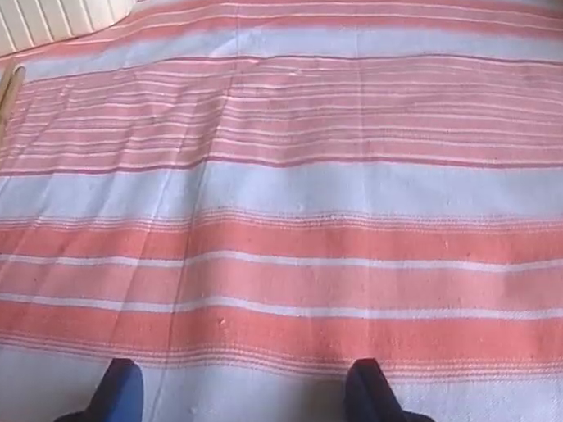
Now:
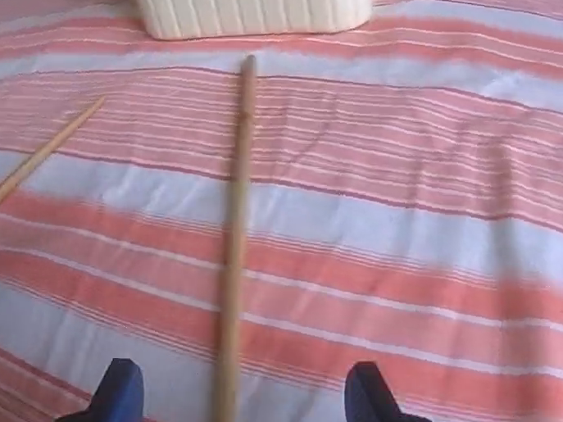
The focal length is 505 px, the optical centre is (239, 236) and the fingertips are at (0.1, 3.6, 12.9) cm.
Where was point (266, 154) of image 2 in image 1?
[4, 152]
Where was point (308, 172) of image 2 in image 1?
[31, 160]
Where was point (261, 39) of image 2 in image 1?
[30, 53]
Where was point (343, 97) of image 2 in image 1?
[78, 87]
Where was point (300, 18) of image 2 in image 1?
[60, 25]
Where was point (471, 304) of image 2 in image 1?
[153, 249]
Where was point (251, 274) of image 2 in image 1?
out of view
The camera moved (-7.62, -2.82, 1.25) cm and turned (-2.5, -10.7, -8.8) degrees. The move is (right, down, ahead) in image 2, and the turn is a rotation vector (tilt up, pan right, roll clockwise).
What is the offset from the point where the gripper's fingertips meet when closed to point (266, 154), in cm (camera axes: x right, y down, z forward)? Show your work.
In image 1: (4, 152)
Lens distortion: too large to triangulate
Depth by eye ≈ 22.5 cm
Right of the camera = (x - centre x) × depth / focal length = (266 - 239) × 22.5 / 505 = 1.2 cm
Down from the camera = (y - centre y) × depth / focal length = (154 - 236) × 22.5 / 505 = -3.7 cm
Offset = (right, down, depth) - fingertips = (1.2, -3.7, 22.5) - (0.1, 3.6, 12.9) = (1.1, -7.3, 9.6) cm
Between the fingers? no
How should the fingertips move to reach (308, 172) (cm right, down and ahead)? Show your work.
In image 1: (31, 160)
Lens distortion: too large to triangulate
Depth by eye ≈ 21.3 cm
Right of the camera = (x - centre x) × depth / focal length = (308 - 239) × 21.3 / 505 = 2.9 cm
Down from the camera = (y - centre y) × depth / focal length = (172 - 236) × 21.3 / 505 = -2.7 cm
Offset = (right, down, depth) - fingertips = (2.9, -2.7, 21.3) - (0.1, 3.6, 12.9) = (2.8, -6.3, 8.4) cm
Between the fingers? no
